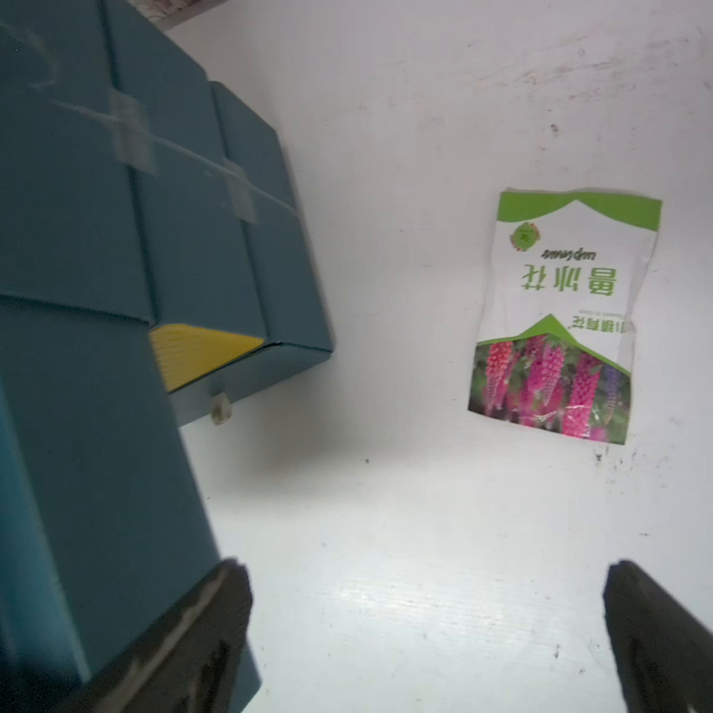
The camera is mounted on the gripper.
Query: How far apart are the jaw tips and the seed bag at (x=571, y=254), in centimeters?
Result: 22.7 centimeters
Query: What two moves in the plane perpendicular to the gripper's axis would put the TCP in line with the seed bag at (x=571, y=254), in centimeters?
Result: 9.9 centimeters right, then 2.6 centimeters up
